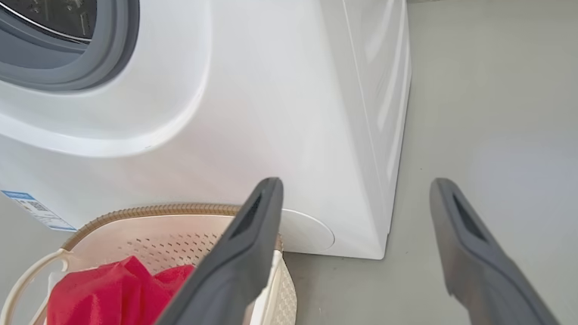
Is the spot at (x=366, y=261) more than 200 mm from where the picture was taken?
yes
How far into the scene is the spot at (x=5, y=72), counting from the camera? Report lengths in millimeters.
415 mm
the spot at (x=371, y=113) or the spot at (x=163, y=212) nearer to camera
the spot at (x=371, y=113)
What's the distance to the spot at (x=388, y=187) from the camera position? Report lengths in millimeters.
480 mm
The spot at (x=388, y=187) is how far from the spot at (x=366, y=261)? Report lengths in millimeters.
100 mm
